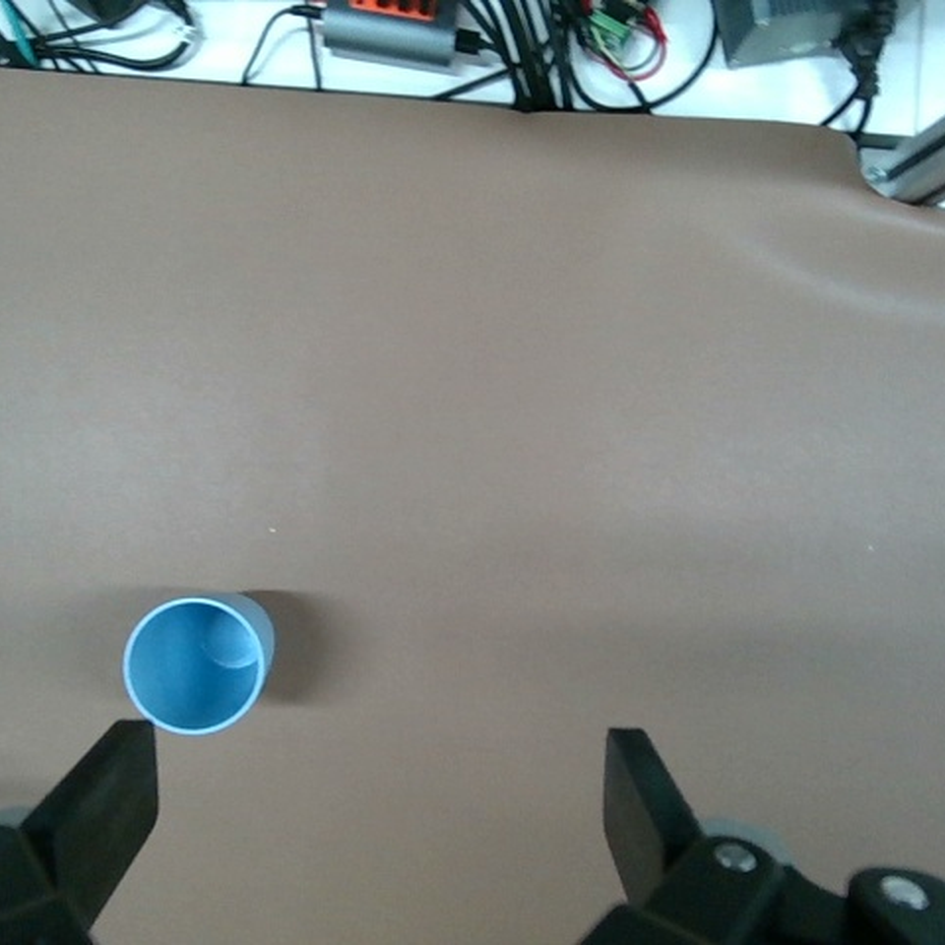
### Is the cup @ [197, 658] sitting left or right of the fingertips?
From what I can see, left.

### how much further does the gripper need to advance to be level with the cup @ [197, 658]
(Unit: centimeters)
Still 35.1 centimeters.

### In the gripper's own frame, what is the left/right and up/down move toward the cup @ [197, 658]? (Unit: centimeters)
Move the gripper 14.9 centimeters left and 9.1 centimeters down.

